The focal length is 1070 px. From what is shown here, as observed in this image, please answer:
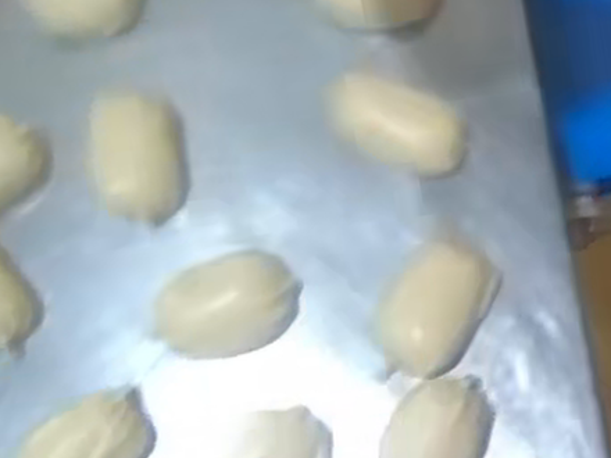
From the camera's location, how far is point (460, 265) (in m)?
0.502

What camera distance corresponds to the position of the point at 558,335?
1.713ft

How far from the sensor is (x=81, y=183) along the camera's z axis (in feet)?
1.930

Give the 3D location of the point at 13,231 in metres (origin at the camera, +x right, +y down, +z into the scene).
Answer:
(-0.145, 0.002, 0.582)

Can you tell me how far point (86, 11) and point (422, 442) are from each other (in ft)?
0.943

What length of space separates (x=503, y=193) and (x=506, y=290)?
0.055 meters

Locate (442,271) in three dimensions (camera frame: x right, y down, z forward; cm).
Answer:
(6.5, 2.0, 50.8)

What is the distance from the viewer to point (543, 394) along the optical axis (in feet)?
1.666

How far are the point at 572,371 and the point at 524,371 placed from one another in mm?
27

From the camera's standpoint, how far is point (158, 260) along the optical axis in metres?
0.579

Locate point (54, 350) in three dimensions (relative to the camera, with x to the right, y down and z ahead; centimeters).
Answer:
(-12.1, 6.1, 56.3)

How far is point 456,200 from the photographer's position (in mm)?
539

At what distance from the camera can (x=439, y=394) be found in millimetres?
501

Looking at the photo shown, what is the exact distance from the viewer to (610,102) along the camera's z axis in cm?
64.0

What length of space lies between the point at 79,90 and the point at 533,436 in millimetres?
304

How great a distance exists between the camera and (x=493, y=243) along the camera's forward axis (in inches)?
20.99
